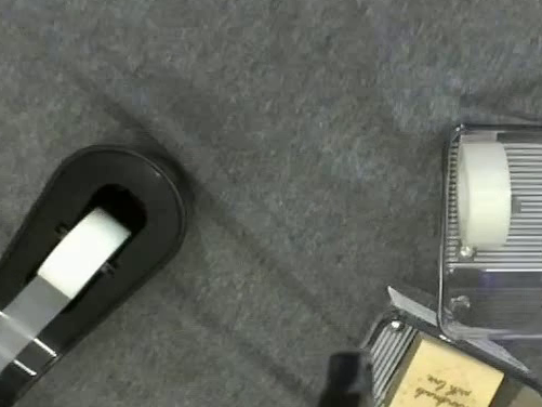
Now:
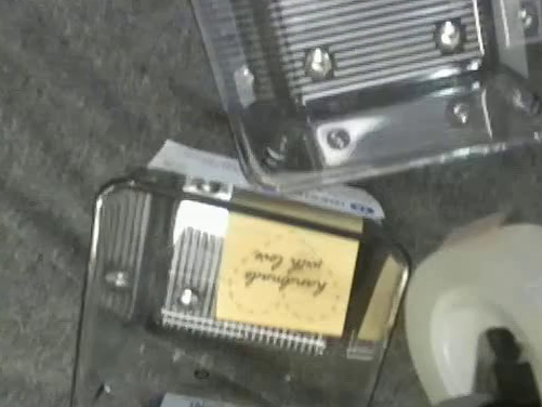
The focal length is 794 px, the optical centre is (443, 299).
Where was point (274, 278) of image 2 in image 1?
[435, 396]
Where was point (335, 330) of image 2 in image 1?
out of view
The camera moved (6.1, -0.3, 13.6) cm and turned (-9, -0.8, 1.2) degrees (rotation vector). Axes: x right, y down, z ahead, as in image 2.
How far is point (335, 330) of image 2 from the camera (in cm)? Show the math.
Match in image 1: out of view, so can't triangulate
Depth ≈ 31.1 cm
